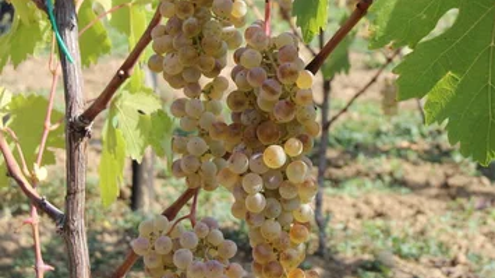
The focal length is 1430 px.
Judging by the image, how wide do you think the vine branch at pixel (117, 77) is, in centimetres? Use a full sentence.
The breadth of the vine branch at pixel (117, 77) is about 0.9 cm.
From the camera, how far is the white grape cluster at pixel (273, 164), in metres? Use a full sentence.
Relative to the camera, the white grape cluster at pixel (273, 164) sits at a depth of 0.855 m.
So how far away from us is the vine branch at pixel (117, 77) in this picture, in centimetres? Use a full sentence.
In this image, the depth of the vine branch at pixel (117, 77) is roughly 105.3 cm.
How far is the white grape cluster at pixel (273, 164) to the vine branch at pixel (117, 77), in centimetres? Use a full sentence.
The straight-line distance between the white grape cluster at pixel (273, 164) and the vine branch at pixel (117, 77) is 23.4 cm.
